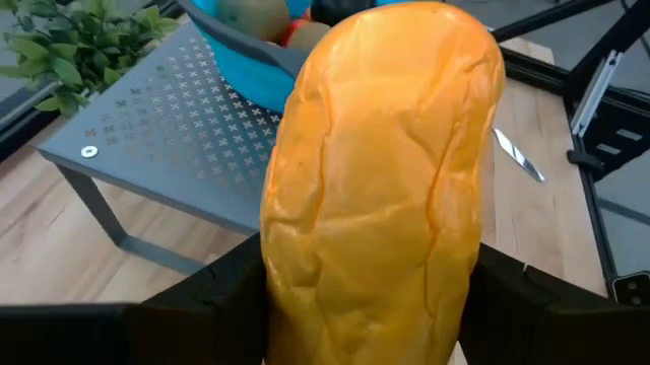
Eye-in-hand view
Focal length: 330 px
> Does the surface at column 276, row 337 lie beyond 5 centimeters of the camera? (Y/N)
Y
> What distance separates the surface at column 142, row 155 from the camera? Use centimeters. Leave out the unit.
21.9
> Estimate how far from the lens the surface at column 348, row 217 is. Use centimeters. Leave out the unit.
6.8
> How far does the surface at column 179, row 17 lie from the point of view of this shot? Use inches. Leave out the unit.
21.7
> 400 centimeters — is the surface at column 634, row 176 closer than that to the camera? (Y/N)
Y
